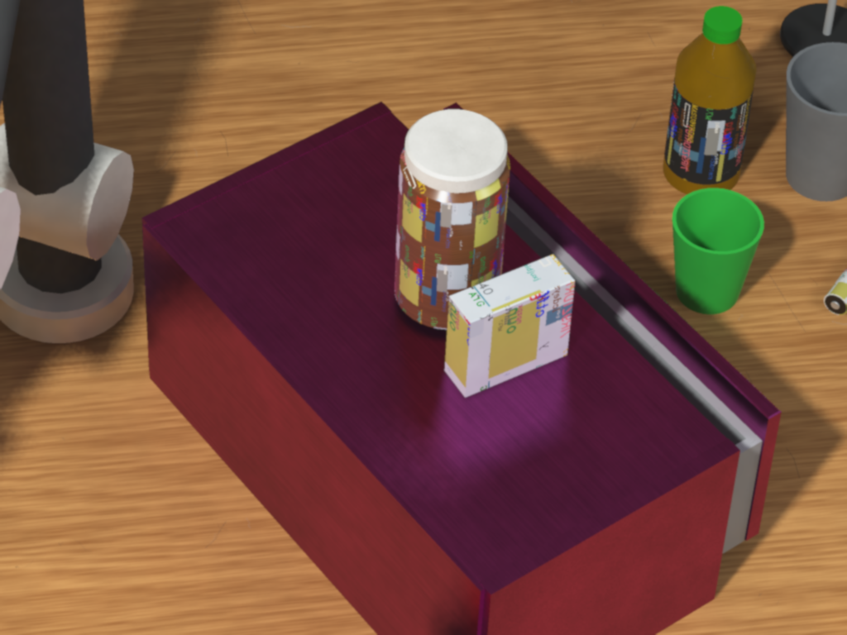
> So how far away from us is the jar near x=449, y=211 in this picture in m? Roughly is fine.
2.1
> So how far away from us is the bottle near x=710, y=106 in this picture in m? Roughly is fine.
2.4
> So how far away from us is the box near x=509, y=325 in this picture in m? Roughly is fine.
2.1
